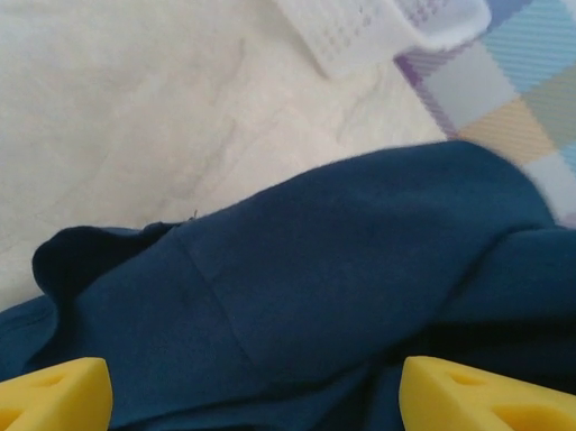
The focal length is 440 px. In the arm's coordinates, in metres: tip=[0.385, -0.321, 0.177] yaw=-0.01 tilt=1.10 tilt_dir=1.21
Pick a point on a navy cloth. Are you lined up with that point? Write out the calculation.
Navy cloth: at (254, 326)
Where the gripper would land if lowered straight down: (133, 414)
Offset right in the picture ≈ 0.018 m
Offset up in the picture ≈ 0.021 m
Picture right, in the arm's axes = (cos(yaw), sin(yaw)) = (cos(-0.01), sin(-0.01)) = (1.000, -0.010)
Picture up, in the arm's axes = (-sin(yaw), cos(yaw)) = (0.010, 1.000)
Move = offset right · picture right + offset up · picture up = 0.018 · (1.000, -0.010) + 0.021 · (0.010, 1.000) = (0.018, 0.021) m
New position = tip + move = (0.385, -0.321) + (0.018, 0.021) = (0.403, -0.300) m
Length of the move = √(0.018² + 0.021²) = 0.028 m
Lined up (within 0.02 m)? 0.028 ≥ 0.02, so no
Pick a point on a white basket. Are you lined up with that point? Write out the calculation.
White basket: at (364, 5)
Where the gripper would land if lowered straight down: (133, 414)
Offset right in the picture ≈ 0.146 m
Offset up in the picture ≈ 0.315 m
Picture right, in the arm's axes = (cos(yaw), sin(yaw)) = (cos(-0.01), sin(-0.01)) = (1.000, -0.010)
Picture up, in the arm's axes = (-sin(yaw), cos(yaw)) = (0.010, 1.000)
Move = offset right · picture right + offset up · picture up = 0.146 · (1.000, -0.010) + 0.315 · (0.010, 1.000) = (0.149, 0.314) m
New position = tip + move = (0.385, -0.321) + (0.149, 0.314) = (0.534, -0.007) m
Length of the move = √(0.149² + 0.314²) = 0.348 m
Lined up (within 0.02 m)? 0.348 ≥ 0.02, so no
